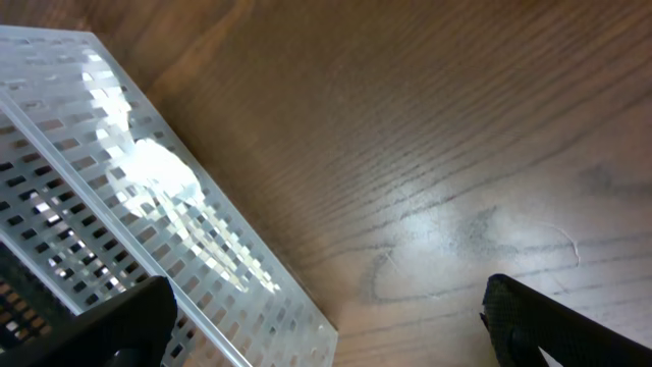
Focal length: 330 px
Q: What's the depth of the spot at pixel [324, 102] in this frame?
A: 210 mm
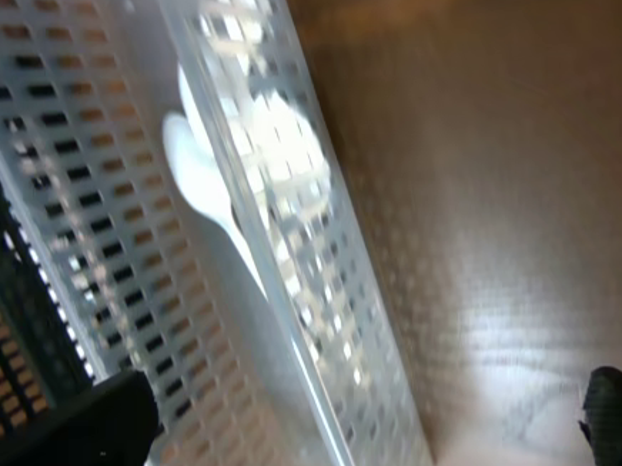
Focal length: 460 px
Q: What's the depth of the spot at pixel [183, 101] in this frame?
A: 260 mm
